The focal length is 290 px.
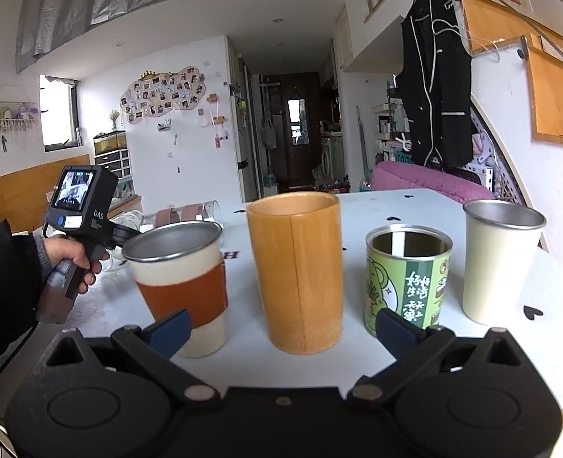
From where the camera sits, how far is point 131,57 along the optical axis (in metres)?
2.150

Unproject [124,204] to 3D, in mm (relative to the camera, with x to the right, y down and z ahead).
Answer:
(-1432, -231, 2326)

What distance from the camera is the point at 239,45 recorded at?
100.07 inches

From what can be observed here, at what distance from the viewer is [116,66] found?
2224 millimetres

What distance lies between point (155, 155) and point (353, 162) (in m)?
1.884

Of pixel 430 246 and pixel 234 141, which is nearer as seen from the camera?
pixel 430 246

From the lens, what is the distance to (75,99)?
7.480 feet

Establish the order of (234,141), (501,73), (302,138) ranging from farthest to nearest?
1. (302,138)
2. (234,141)
3. (501,73)

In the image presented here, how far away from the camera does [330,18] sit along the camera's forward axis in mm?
1938

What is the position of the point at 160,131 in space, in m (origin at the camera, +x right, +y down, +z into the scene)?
(-1.161, -0.939, 2.465)

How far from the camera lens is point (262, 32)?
2.227 meters

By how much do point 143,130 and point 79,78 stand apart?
1066 millimetres

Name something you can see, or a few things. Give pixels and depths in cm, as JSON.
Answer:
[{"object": "green printed tin", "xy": [408, 281], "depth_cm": 19.0}, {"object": "cream metal cup", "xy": [500, 262], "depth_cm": 17.9}, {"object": "orange cylinder cup", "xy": [299, 269], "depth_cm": 19.1}, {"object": "brown sleeve", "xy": [182, 285], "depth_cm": 18.9}]

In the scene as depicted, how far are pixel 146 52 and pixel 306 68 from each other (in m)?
2.450

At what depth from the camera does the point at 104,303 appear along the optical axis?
0.313 meters

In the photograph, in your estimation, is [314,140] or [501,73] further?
[314,140]

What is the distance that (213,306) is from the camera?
21.0 cm

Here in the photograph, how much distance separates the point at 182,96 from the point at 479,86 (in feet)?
8.073
